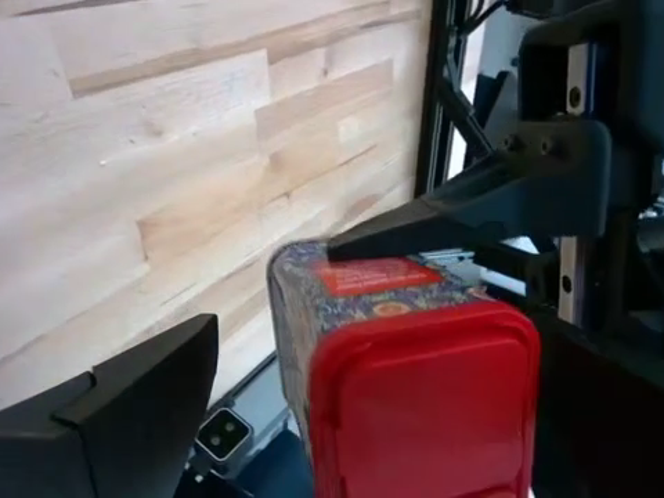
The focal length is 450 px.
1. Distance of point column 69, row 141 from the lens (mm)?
260 mm or so.
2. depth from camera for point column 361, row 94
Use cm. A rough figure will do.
I'd say 48 cm.
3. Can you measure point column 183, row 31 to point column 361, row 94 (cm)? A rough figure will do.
23 cm
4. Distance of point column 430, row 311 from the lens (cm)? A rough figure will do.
It's about 9 cm away.
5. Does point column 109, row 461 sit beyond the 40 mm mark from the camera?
Yes.
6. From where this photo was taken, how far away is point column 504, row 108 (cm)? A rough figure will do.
It's about 163 cm away.
